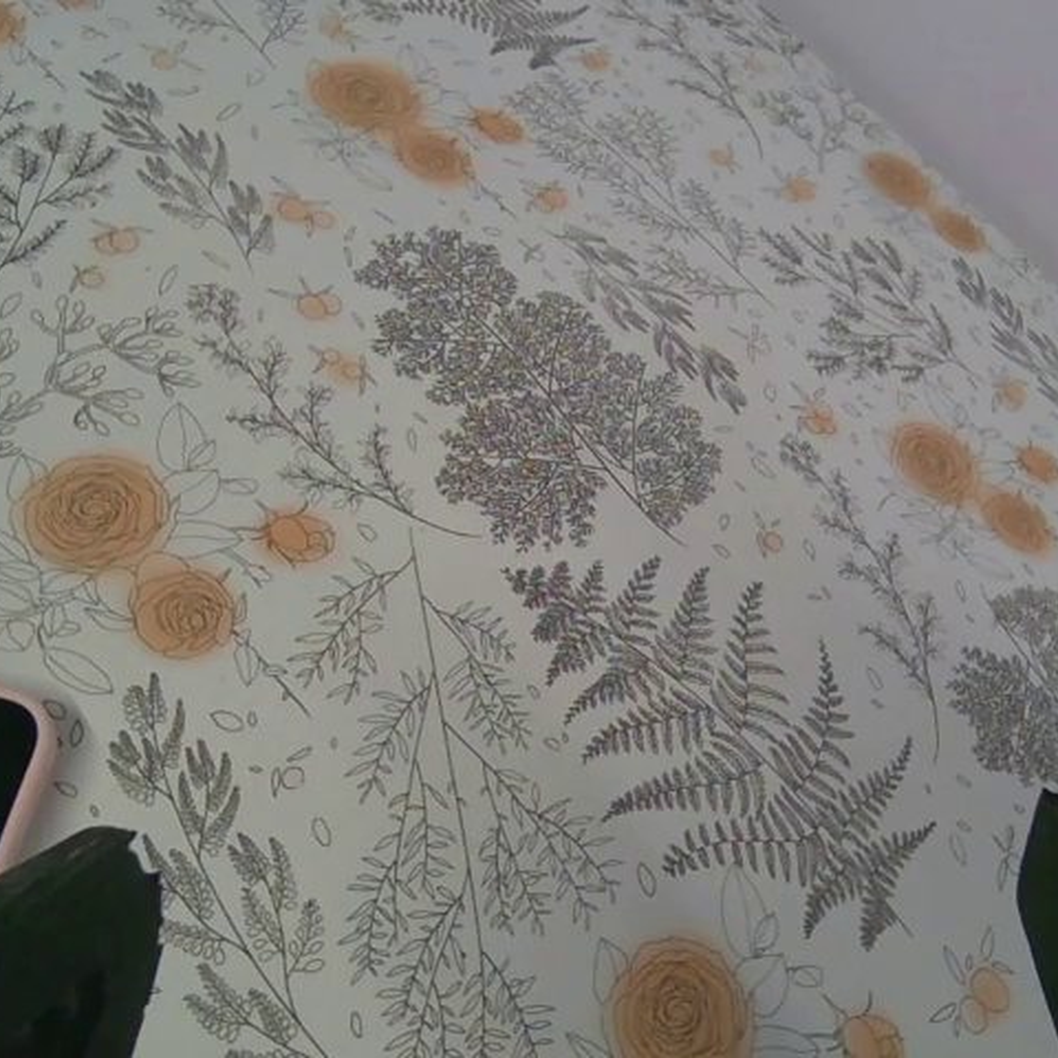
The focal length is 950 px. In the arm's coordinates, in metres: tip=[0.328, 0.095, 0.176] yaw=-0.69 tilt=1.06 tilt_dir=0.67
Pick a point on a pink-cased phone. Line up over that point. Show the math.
Pink-cased phone: at (45, 754)
Where the gripper would land: (381, 1031)
Error right in the image ≈ -0.091 m
Error up in the image ≈ 0.056 m
Image right, in the arm's axes = (cos(yaw), sin(yaw)) = (cos(-0.69), sin(-0.69)) = (0.771, -0.637)
Image up, in the arm's axes = (-sin(yaw), cos(yaw)) = (0.637, 0.771)
Move = error right × image right + error up × image up = -0.091 × (0.771, -0.637) + 0.056 × (0.637, 0.771) = (-0.034, 0.101) m
Target = tip + move = (0.328, 0.095) + (-0.034, 0.101) = (0.294, 0.196) m
Length of the move = √((-0.034)² + 0.101²) = 0.107 m
Lined up before moving (within 0.02 m)? 0.107 ≥ 0.02, so no
